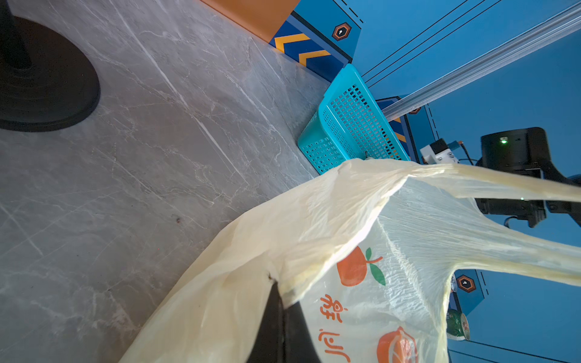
- Work out whether the point at 333,12 or the point at 102,62 is the more distant one.
- The point at 333,12, by depth.
- Work out whether the point at 44,272 or the point at 310,102 is the more distant one.
- The point at 310,102, by depth.
- Work out whether the point at 179,259 or the point at 497,327 is the more distant one.
- The point at 497,327, by depth.
- From the camera, how far is the point at 442,33?
- 539 mm from the camera.
- how far apart the point at 310,102 and the point at 497,327
- Straight line: 803 mm.
